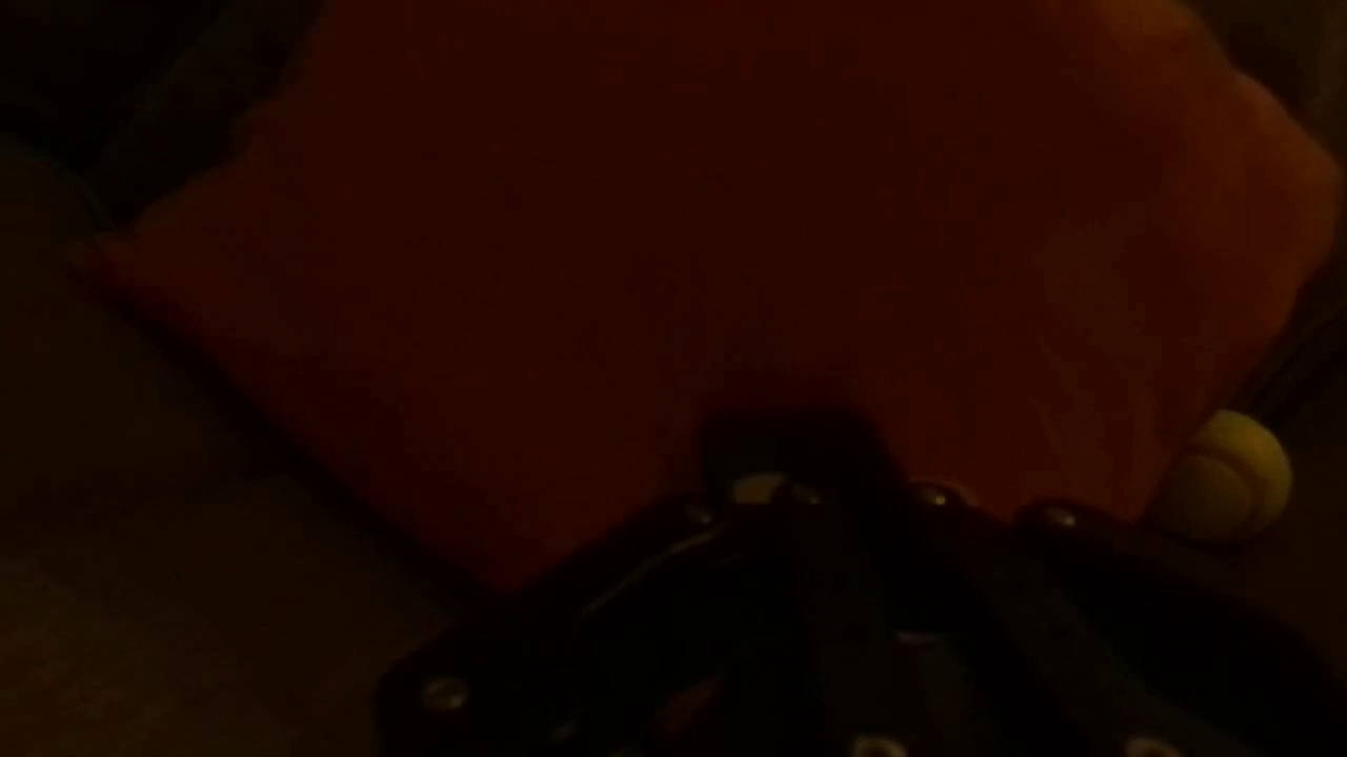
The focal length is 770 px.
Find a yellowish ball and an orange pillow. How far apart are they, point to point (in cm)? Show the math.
Yellowish ball: at (1226, 478), depth ≈ 34.6 cm
Orange pillow: at (675, 252), depth ≈ 27.2 cm
Difference across the image ≈ 26.2 cm
Depth difference = 34.6 - 27.2 = 7.4 cm
Total distance = sqrt(difference across the image^2 + depth difference^2) = sqrt(26.2^2 + 7.4^2) = 27.2 cm
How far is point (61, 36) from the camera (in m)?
0.41
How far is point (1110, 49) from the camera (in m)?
0.27
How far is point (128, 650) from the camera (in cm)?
22.3
